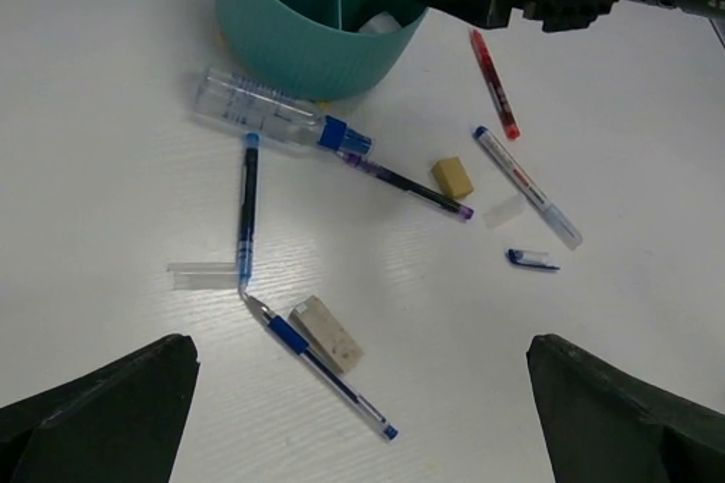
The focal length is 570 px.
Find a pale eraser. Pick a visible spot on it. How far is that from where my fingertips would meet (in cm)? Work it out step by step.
Where the fingertips would meet: at (360, 345), depth ≈ 14.9 cm
Pale eraser: at (313, 319), depth ≈ 37.4 cm
Ahead = object depth − fingertip depth = 37.4 − 14.9 = 22.5 cm
Right of the fingertips ≈ -4.0 cm
Down from the fingertips ≈ 0.7 cm
Total distance = √(ahead² + right² + down²) = √(22.5² + (-4.0)² + 0.7²) = 22.9 cm
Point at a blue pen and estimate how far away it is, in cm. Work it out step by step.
Pixel: (284, 332)
Opposite edges: (245, 293), (393, 438)
Apparent size = √((393 − 245)² + (438 − 293)²) = 207 px
Actual size ≈ 13.7 cm
Depth = focal length × actual size / apparent size = 570 × 13.7 / 207 = 37.7 cm
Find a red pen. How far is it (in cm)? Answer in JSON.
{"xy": [480, 48], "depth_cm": 52.6}
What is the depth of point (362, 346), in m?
0.390
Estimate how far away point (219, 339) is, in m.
0.355
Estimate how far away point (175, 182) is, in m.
0.377
